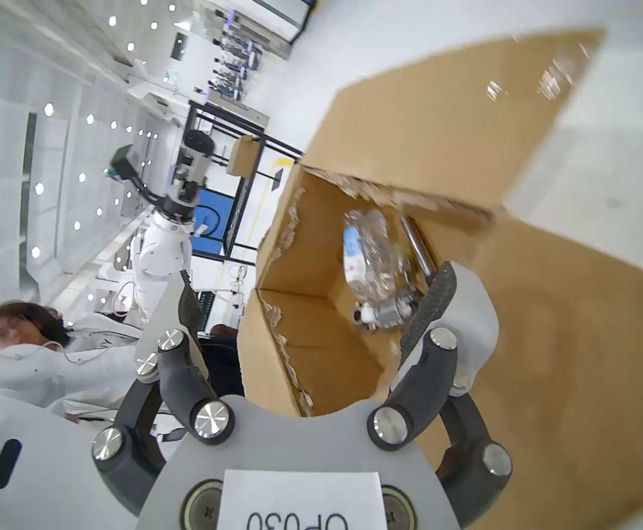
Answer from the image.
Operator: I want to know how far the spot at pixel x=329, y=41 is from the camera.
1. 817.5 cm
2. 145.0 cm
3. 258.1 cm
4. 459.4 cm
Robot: 3
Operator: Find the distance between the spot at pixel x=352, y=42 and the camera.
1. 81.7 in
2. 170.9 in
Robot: 1
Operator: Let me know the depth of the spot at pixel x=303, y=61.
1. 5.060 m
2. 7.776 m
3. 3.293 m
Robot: 3
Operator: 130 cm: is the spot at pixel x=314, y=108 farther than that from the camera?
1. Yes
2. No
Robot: 1
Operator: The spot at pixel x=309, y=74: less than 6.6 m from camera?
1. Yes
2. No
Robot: 1
